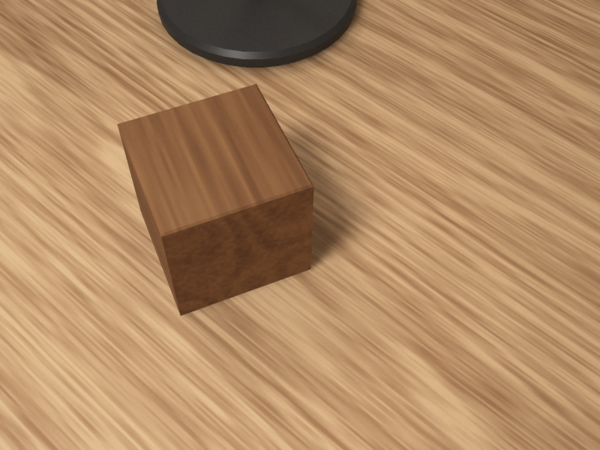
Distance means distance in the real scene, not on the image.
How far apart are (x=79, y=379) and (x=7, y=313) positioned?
0.034 meters

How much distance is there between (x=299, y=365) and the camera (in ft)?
0.727

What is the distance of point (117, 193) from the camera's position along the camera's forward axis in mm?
258

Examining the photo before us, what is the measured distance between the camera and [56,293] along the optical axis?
23.5 cm

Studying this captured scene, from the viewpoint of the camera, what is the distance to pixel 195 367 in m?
0.221

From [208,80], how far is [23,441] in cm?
14.9

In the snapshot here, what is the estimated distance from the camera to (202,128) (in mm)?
218

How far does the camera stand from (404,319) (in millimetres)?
231

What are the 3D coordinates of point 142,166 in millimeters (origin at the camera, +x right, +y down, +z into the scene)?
(-44, -16, 209)

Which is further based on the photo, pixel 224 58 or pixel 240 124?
pixel 224 58

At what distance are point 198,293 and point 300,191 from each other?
0.047 m

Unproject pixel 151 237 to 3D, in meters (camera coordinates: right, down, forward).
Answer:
(-0.048, 0.004, 0.244)

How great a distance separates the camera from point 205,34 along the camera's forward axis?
0.295 m

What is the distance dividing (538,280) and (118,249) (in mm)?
136

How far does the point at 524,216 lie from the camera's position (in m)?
0.255

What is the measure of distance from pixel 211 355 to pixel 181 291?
0.022 m

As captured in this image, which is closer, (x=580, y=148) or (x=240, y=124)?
(x=240, y=124)

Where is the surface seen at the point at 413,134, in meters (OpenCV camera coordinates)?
(0.042, -0.033, 0.276)

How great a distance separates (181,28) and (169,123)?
93 mm

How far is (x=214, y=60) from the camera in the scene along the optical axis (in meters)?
0.294

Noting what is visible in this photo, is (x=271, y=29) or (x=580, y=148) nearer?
(x=580, y=148)

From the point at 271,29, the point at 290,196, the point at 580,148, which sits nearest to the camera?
the point at 290,196

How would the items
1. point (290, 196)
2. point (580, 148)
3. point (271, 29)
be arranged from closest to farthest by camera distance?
point (290, 196), point (580, 148), point (271, 29)
